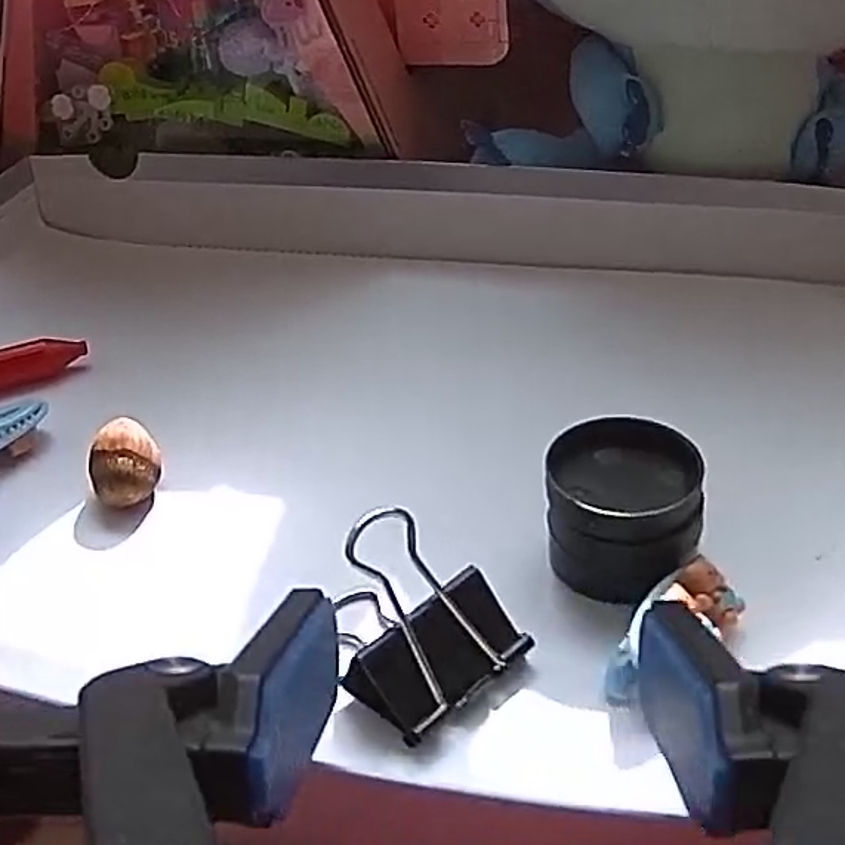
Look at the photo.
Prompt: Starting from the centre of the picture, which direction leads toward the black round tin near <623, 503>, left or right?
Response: right

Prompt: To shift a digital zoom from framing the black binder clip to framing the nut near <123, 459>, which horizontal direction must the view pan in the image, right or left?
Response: left

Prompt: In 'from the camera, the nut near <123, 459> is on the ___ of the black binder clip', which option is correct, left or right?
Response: left

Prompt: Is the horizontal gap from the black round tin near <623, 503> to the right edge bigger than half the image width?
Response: no

